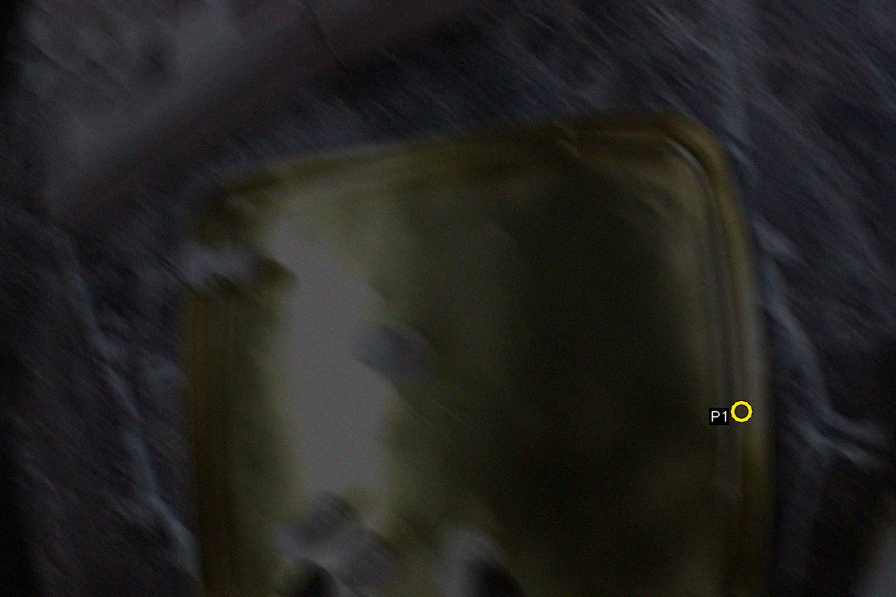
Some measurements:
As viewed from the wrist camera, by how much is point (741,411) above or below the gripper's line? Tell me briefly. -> Approximately 0.010 metres up.
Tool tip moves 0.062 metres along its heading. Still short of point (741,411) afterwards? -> No.
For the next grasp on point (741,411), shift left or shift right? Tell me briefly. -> Going by the photo, right.
